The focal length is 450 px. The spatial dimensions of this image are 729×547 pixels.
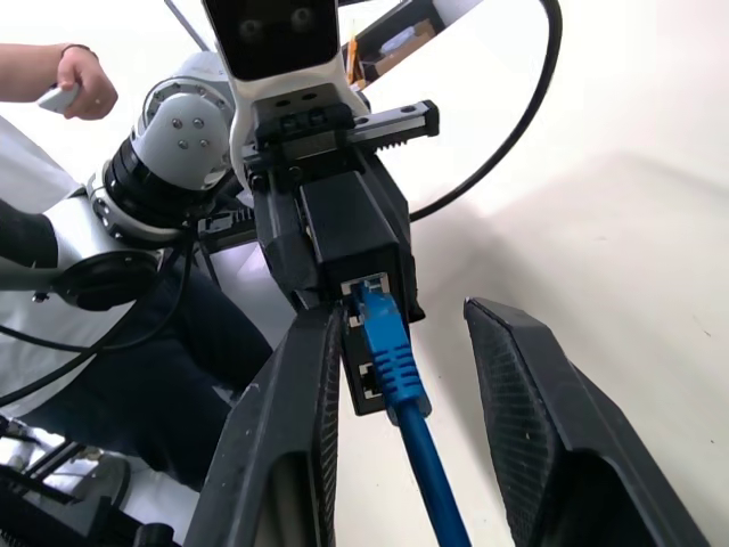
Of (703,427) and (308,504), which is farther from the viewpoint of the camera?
(703,427)

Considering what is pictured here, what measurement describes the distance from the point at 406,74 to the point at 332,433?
600 mm

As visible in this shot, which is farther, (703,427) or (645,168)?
(645,168)

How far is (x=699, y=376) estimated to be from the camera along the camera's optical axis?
6.08 inches

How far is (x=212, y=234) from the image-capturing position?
20.6 centimetres

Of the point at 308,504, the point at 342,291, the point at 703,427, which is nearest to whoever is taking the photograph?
the point at 308,504

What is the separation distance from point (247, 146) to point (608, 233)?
17.5 centimetres

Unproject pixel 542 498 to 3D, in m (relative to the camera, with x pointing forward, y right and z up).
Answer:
(0.062, 0.026, -0.032)

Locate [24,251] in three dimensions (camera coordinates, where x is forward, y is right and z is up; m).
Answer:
(0.231, -0.175, 0.011)

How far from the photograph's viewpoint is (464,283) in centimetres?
25.4

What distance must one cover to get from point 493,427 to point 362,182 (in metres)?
0.074

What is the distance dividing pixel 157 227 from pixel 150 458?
50.6 cm

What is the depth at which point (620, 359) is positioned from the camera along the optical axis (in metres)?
0.175

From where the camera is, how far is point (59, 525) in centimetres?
35.9

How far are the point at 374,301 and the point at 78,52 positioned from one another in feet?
2.496

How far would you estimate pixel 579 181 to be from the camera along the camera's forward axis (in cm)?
25.4

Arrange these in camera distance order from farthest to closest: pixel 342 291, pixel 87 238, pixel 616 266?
pixel 87 238 > pixel 616 266 > pixel 342 291

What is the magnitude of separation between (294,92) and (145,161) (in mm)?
124

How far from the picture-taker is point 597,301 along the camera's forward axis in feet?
0.650

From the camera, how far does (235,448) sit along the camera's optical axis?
0.061m

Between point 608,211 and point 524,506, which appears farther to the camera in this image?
point 608,211

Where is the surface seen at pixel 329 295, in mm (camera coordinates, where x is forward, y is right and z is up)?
(112, -7, -6)

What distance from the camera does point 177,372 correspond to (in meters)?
0.633
